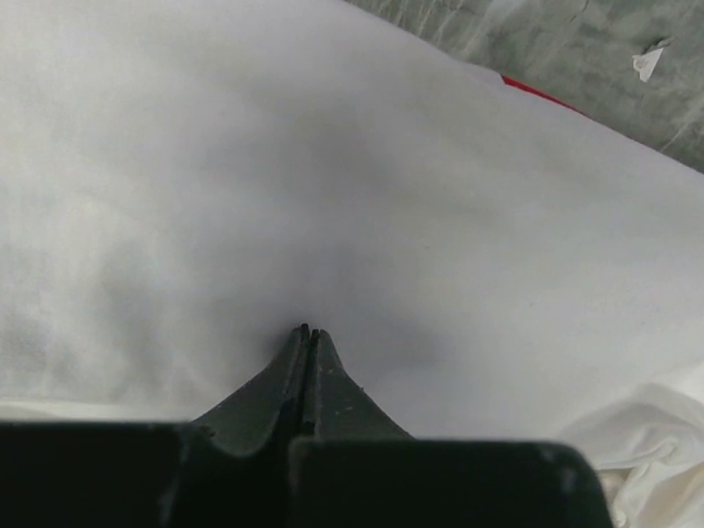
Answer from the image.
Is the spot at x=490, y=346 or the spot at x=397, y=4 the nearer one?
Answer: spot at x=397, y=4
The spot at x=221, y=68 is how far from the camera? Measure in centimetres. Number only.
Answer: 11.7
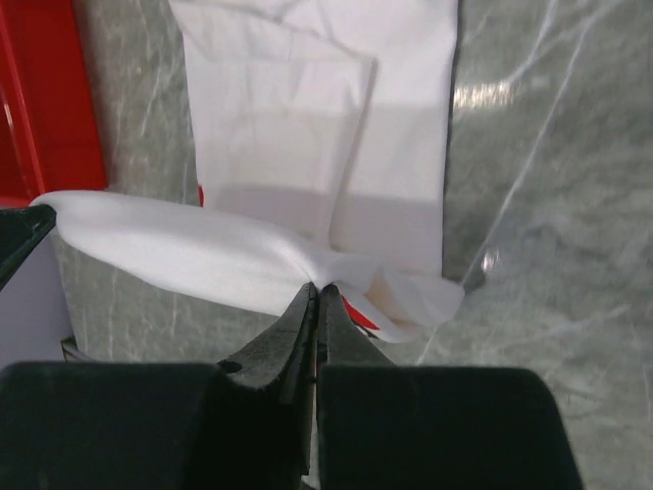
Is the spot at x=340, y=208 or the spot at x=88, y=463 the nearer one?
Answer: spot at x=88, y=463
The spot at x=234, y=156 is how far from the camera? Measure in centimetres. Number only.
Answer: 36.3
